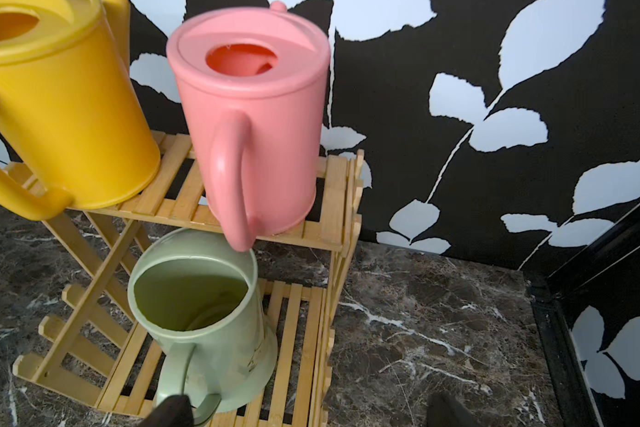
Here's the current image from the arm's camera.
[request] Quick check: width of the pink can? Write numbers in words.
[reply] three inches
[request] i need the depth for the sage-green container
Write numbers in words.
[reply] twelve inches
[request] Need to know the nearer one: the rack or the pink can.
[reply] the pink can
